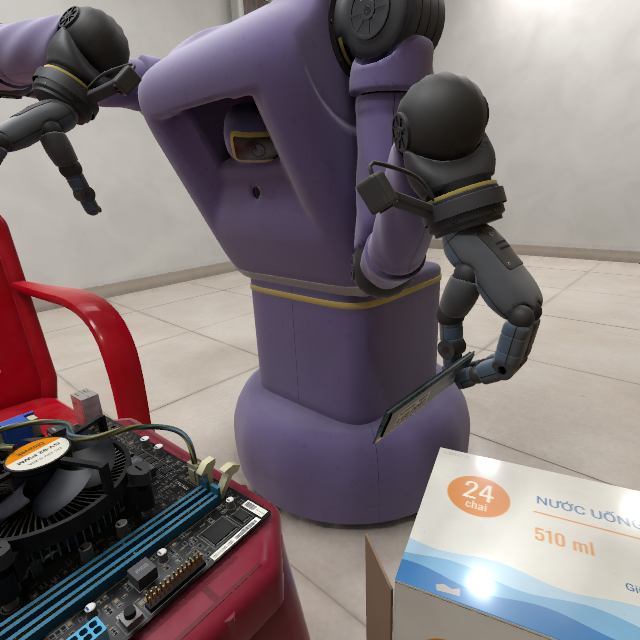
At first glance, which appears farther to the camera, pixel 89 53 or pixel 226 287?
pixel 226 287

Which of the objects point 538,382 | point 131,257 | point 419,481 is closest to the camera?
point 419,481

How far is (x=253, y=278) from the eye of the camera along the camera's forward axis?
91.7 centimetres

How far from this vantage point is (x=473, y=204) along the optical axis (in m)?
0.31

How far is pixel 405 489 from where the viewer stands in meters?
0.81

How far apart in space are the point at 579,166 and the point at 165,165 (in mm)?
3092

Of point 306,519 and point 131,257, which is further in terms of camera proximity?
point 131,257

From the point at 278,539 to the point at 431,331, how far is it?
0.75 meters

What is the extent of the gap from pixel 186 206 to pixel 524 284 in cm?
311.4

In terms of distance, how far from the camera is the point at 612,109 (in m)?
3.01

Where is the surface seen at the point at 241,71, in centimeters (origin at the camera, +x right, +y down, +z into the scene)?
(-9.9, -31.5, 53.1)

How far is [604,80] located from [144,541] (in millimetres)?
3941

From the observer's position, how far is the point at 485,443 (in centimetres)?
108.4

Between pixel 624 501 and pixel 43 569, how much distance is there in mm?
616

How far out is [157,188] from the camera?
9.562 ft

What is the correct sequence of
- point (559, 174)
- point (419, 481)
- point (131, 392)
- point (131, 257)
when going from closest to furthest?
point (131, 392) → point (419, 481) → point (131, 257) → point (559, 174)

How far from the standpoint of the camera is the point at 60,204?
98.60 inches

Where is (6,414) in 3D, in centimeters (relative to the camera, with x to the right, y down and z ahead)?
(-54.0, 16.3, 72.3)

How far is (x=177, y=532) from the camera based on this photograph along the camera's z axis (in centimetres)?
24.9

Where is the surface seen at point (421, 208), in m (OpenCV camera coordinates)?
(0.078, -0.085, 0.321)

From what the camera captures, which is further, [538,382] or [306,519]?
[538,382]

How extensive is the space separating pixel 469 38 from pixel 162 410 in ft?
12.68

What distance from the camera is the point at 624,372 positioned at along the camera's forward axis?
1.43 metres
